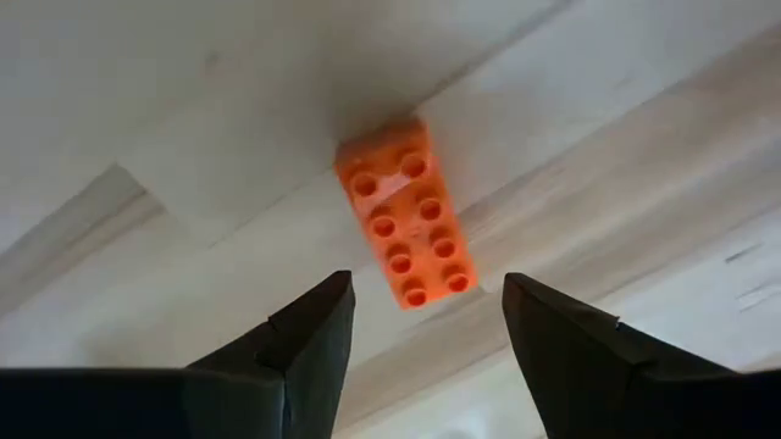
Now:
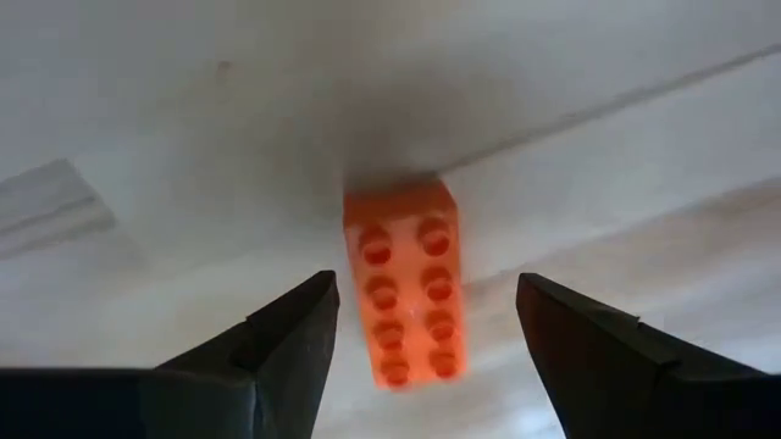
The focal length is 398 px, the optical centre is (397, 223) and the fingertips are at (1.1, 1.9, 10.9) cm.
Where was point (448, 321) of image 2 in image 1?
[447, 237]
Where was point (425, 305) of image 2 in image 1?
[422, 226]
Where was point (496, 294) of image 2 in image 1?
[495, 212]
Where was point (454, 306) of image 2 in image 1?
[448, 222]
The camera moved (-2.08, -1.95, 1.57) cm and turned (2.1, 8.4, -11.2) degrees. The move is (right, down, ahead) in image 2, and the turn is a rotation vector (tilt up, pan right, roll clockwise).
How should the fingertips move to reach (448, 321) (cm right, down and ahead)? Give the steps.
Same point in image 1: (447, 237)
Lens distortion: small
With the camera's turn undone = (447, 237) rotated by (-2.1, -8.4, 11.2) degrees = (384, 255)
Shift in y = 255 - 321 = -66 px
Pixels from centre = 255 - 223 = 32 px
Depth = (focal length * move down - pixels from centre * move ahead) / shift = (398 * (-1.95) - 32 * 1.57) / (-66) = (-776.1 - 50.24) / (-66) = -826.34 / (-66) = 12.5 cm
Right of the camera = (x - centre x) * depth / focal length = (448 - 397) * 12.5 / 398 = 1.6 cm
Down from the camera = (y - centre y) * depth / focal length = (321 - 223) * 12.5 / 398 = 3.1 cm
From the fingertips = (right, down, depth) - fingertips = (1.6, 3.1, 12.5) - (1.1, 1.9, 10.9) = (0.5, 1.2, 1.6) cm
Would closing now pinch that exact spot? maybe
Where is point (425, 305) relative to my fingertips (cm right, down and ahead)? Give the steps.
Same point in image 1: (422, 226)
Lens distortion: small
With the camera's turn undone = (422, 226) rotated by (-2.1, -8.4, 11.2) degrees = (361, 240)
Shift in y = 240 - 305 = -65 px
Pixels from centre = 240 - 223 = 17 px
Depth = (focal length * move down - pixels from centre * move ahead) / shift = (398 * (-1.95) - 17 * 1.57) / (-65) = (-776.1 - 26.69) / (-65) = -802.79 / (-65) = 12.4 cm
Right of the camera = (x - centre x) * depth / focal length = (425 - 397) * 12.4 / 398 = 0.9 cm
Down from the camera = (y - centre y) * depth / focal length = (305 - 223) * 12.4 / 398 = 2.6 cm
From the fingertips = (right, down, depth) - fingertips = (0.9, 2.6, 12.4) - (1.1, 1.9, 10.9) = (-0.2, 0.7, 1.5) cm
Would closing now pinch that exact spot? maybe
